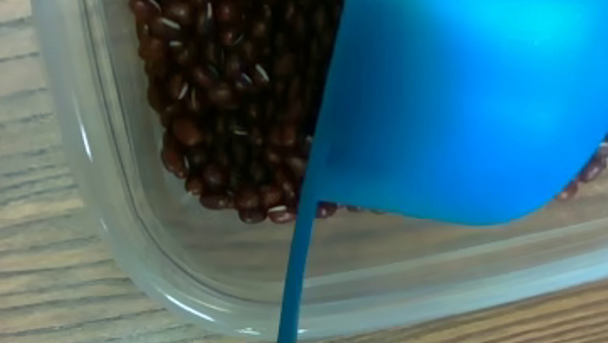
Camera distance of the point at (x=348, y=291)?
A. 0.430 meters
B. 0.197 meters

B

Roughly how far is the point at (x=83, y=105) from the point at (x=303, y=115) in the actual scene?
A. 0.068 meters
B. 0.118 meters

A

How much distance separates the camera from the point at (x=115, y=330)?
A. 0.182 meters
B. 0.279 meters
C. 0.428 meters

A

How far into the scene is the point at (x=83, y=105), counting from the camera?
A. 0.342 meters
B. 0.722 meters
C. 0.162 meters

C

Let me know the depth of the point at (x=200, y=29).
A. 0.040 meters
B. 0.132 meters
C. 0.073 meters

B

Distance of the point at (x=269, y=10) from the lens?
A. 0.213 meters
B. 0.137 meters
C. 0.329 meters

B

